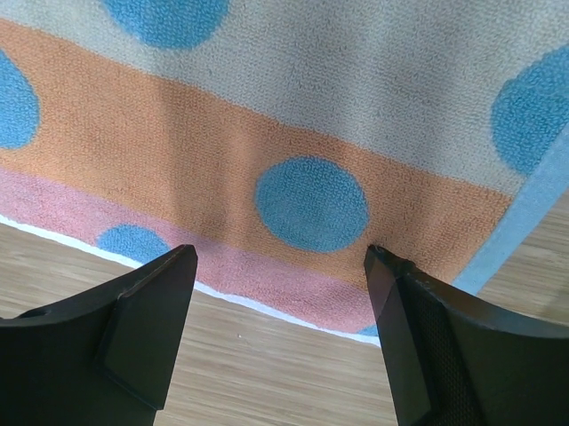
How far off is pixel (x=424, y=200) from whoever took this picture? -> about 0.13 metres
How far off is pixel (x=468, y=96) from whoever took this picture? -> about 0.11 metres
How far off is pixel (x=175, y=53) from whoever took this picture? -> about 0.12 metres
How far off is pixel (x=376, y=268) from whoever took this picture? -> about 0.14 metres
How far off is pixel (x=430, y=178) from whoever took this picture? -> about 0.13 metres
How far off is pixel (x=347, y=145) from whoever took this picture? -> about 0.13 metres
